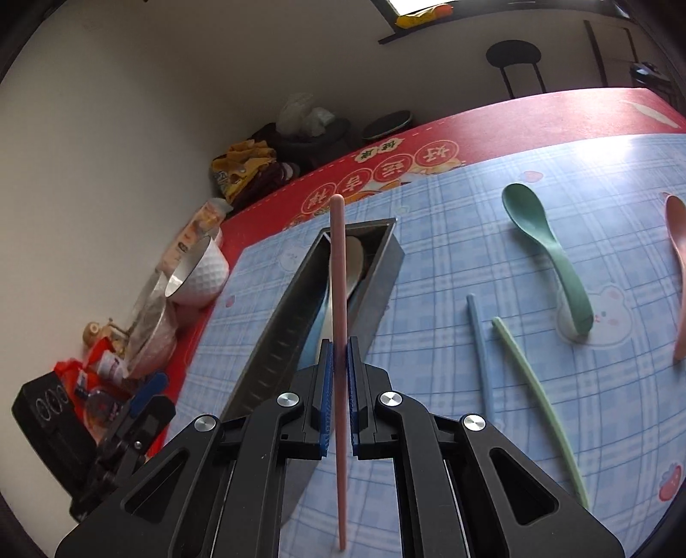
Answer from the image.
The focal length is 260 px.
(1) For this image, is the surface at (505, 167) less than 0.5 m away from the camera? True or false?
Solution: true
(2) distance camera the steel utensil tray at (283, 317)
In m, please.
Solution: Close to 0.249 m.
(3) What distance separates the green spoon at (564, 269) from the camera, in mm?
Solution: 130 mm from the camera.
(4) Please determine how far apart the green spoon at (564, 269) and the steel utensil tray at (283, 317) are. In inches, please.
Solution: Somewhere around 9.5 in.
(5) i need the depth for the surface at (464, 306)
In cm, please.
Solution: I'd say 18.6 cm.
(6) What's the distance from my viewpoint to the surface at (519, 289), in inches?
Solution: About 6.4 in from the camera.
